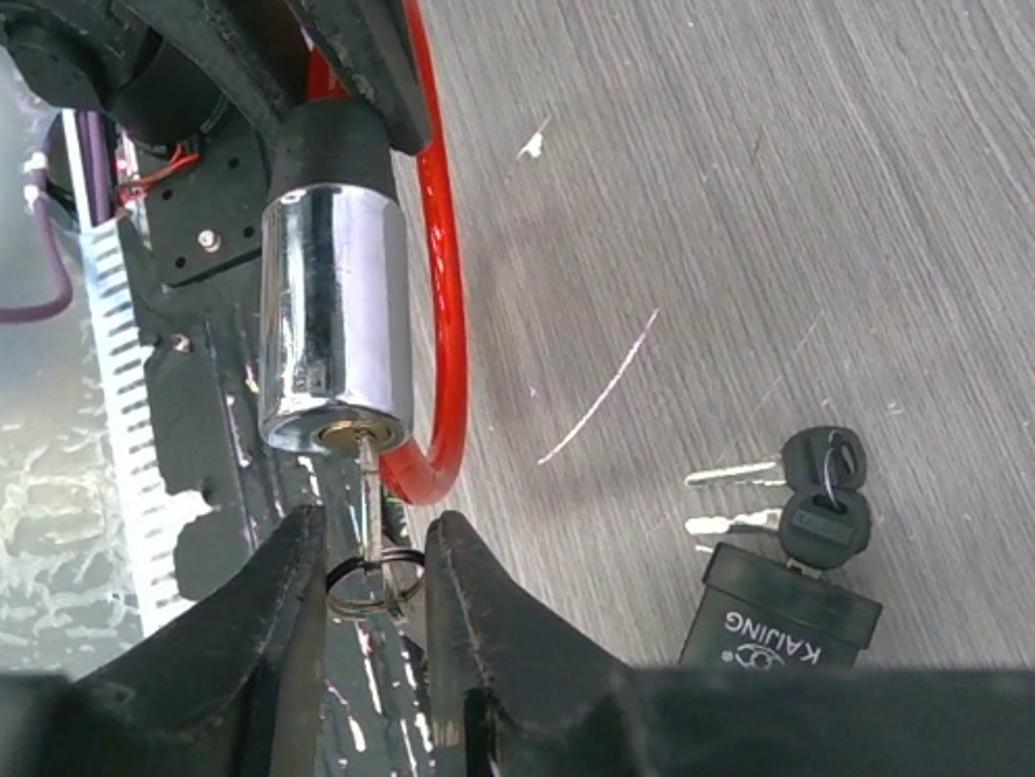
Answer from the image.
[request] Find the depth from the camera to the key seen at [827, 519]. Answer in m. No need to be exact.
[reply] ~0.31 m
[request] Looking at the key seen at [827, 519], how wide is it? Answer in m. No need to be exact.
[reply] ~0.03 m
